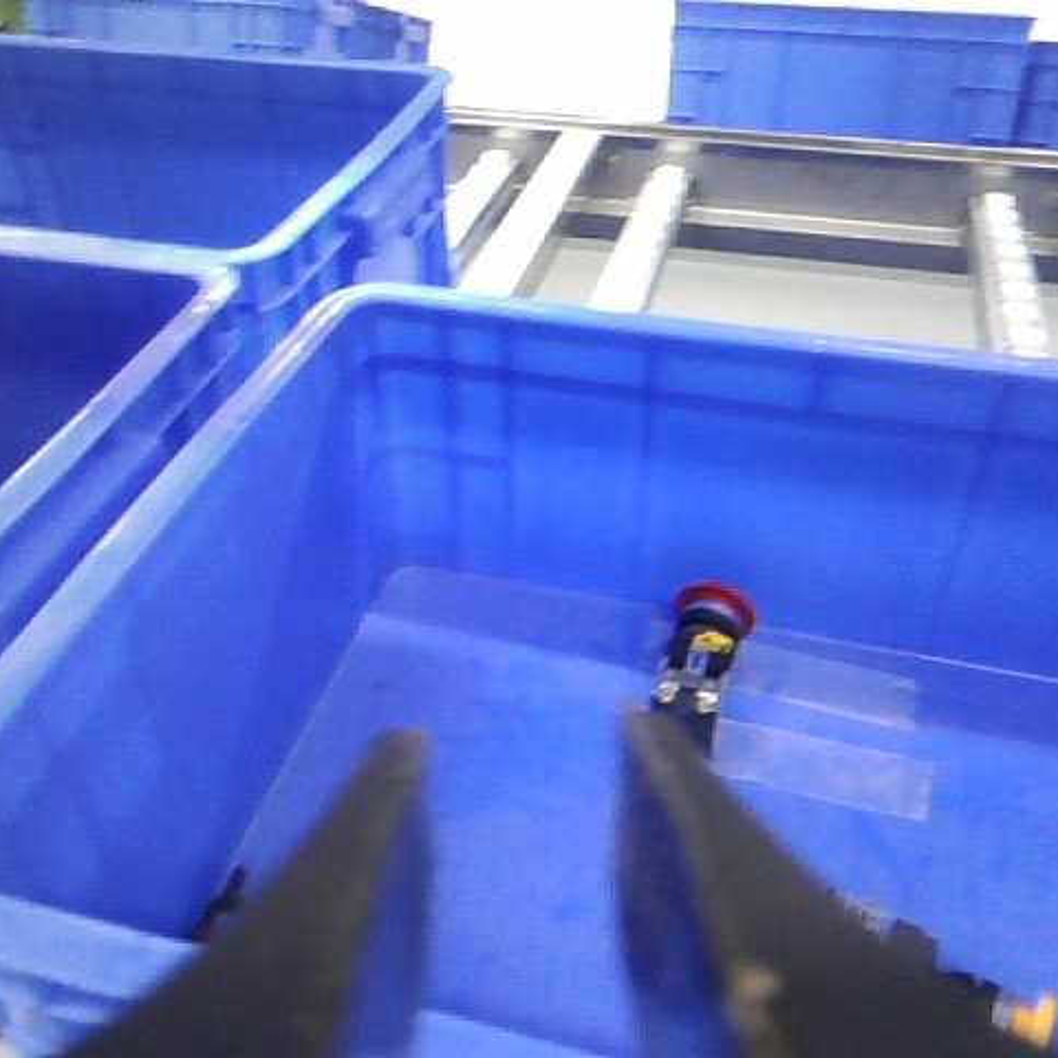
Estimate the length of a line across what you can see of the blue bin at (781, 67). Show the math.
True span ≈ 41.3 cm
Edges: (673, 62), (1021, 81)
Apparent span = √((1021 − 673)² + (81 − 62)²) = 349 px
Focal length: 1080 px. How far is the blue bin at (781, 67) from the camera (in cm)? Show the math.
Distance from the camera = focal length × true span ÷ apparent span = 1080 × 41.3 ÷ 349 = 127.8 cm
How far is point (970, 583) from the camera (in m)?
0.486
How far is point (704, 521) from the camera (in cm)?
50.4
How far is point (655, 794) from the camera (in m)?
0.096
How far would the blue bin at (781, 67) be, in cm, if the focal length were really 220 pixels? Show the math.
Distance from the camera = focal length × true span ÷ apparent span = 220 × 41.3 ÷ 349 = 26.0 cm
